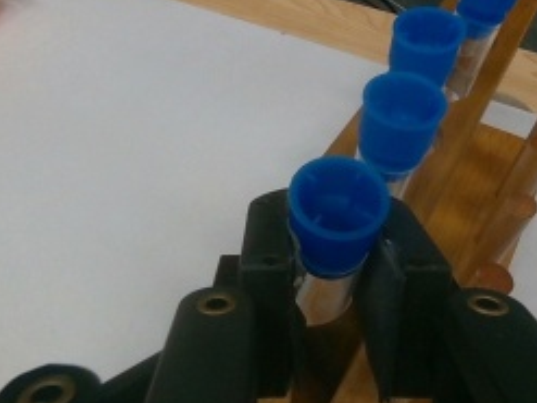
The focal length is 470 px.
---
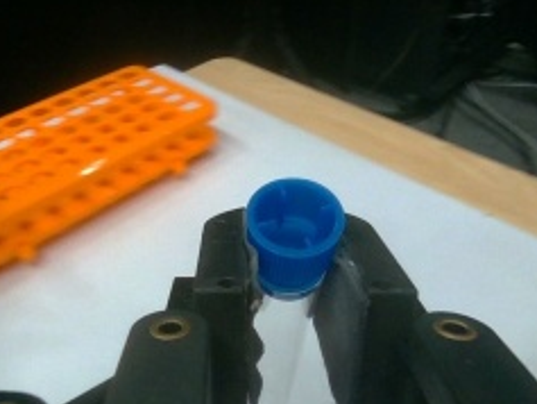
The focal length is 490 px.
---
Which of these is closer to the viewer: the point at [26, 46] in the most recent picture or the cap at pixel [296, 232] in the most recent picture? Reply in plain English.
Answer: Closer: the cap at pixel [296, 232] in the most recent picture
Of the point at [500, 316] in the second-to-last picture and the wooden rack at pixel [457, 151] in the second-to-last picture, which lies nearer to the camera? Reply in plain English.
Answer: The point at [500, 316] in the second-to-last picture is closer to the camera.
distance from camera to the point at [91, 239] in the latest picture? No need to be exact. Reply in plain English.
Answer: Depth: 355 mm.
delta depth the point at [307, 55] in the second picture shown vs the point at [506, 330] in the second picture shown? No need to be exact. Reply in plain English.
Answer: 1283 mm farther.
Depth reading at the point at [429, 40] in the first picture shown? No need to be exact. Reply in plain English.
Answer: It's 92 mm away.
